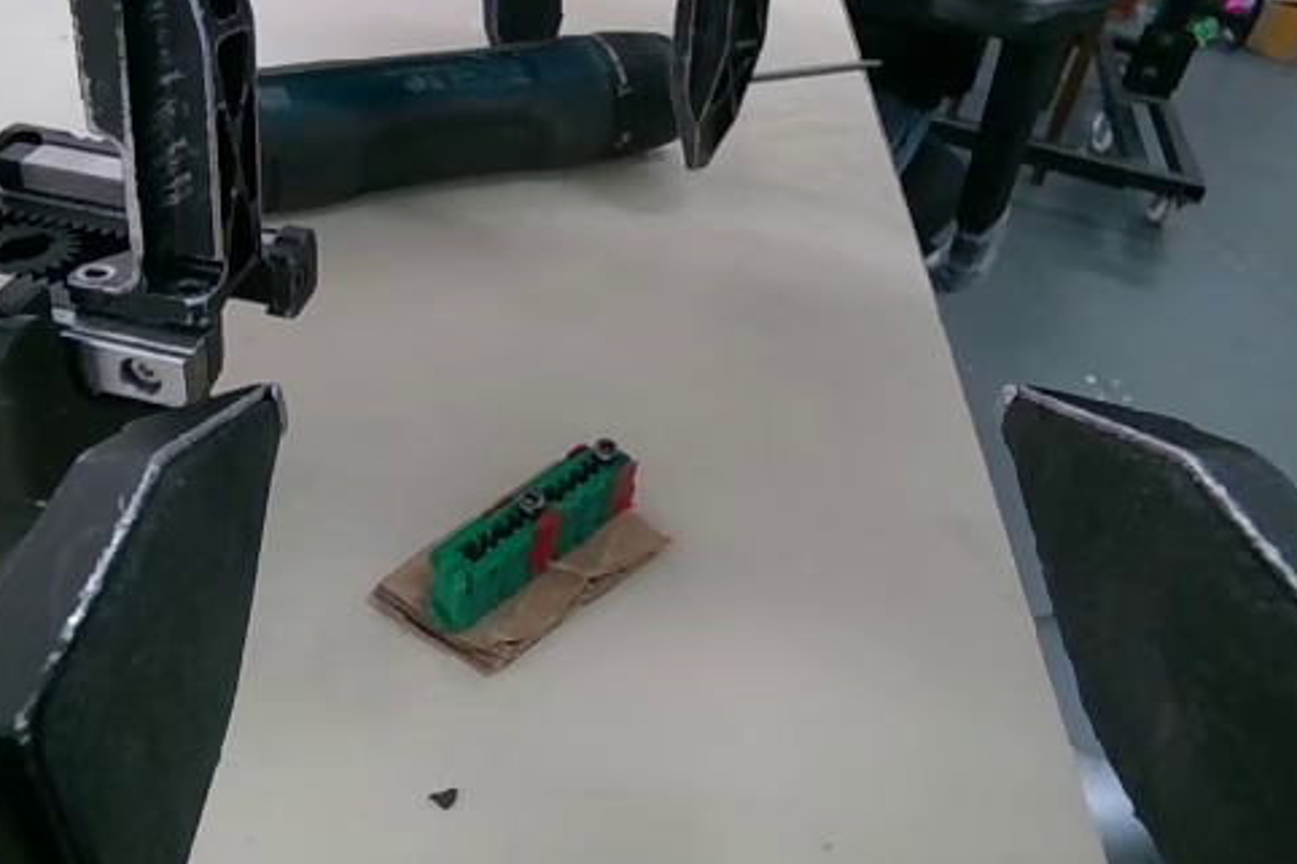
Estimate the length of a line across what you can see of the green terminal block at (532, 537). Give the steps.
True size ~ 1.5 cm
Edge pixels: (504, 499), (550, 561)
Size in the image = sqrt((550 - 504)**2 + (561 - 499)**2) = 77 px
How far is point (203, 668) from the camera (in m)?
0.080
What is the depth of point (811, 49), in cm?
46.4
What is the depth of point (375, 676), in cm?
18.4
